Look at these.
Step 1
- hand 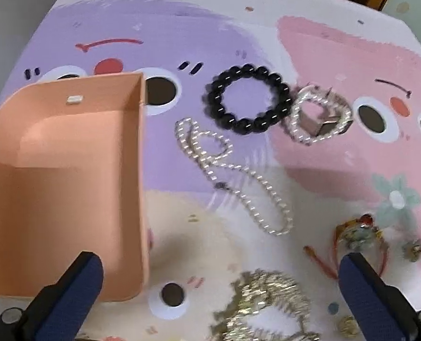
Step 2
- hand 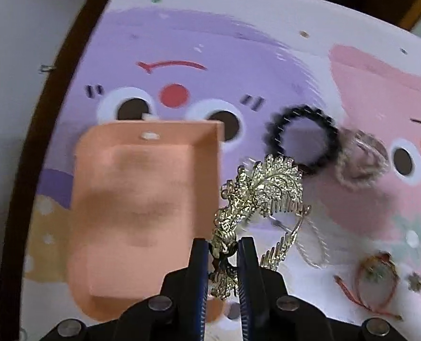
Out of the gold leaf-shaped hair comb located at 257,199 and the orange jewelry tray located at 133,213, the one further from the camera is the orange jewelry tray.
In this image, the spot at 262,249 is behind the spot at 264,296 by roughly 185 millimetres.
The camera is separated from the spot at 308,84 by 350 millimetres.
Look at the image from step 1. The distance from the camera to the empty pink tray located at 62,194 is 218 millimetres.
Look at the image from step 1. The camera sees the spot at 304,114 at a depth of 267 millimetres.
